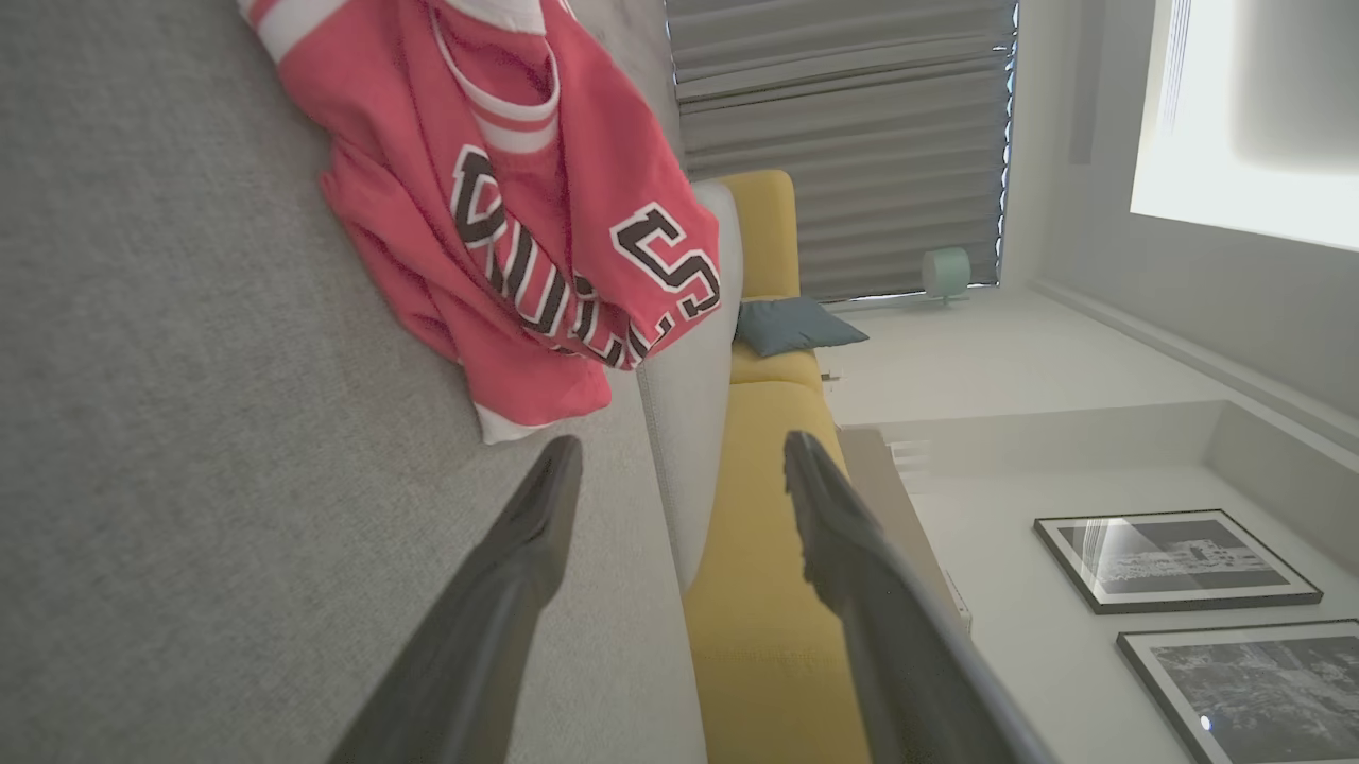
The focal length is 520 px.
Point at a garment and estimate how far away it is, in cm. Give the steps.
Location: (526, 221)
Edges: (356, 247), (630, 84)
Size in pixels = sqrt((630 - 356)^2 + (247 - 84)^2) = 319 px
Real size ≈ 10.5 cm
Distance from the camera = focal length * real size / size in pixels = 520 * 10.5 / 319 = 17.1 cm
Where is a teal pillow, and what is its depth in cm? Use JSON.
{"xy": [790, 325], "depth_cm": 202.4}
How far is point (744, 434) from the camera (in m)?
1.45
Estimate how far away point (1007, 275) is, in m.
3.56
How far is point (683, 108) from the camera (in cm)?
337.0
